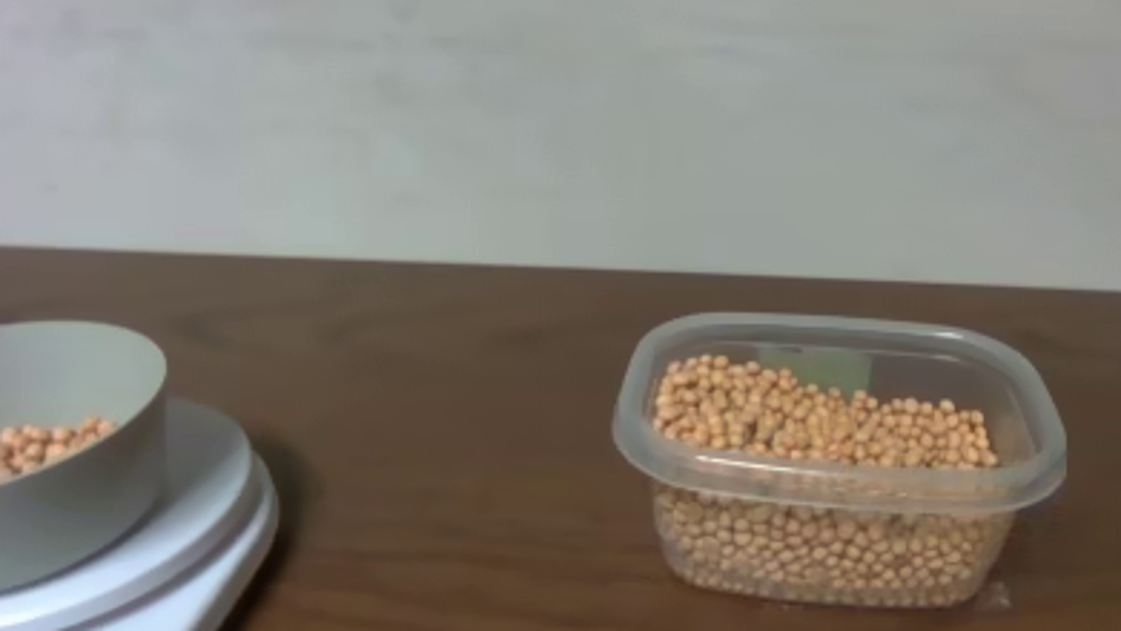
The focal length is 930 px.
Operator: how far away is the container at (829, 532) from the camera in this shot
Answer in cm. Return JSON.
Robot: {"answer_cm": 32.7}
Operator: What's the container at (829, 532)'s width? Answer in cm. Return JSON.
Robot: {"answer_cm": 15.0}
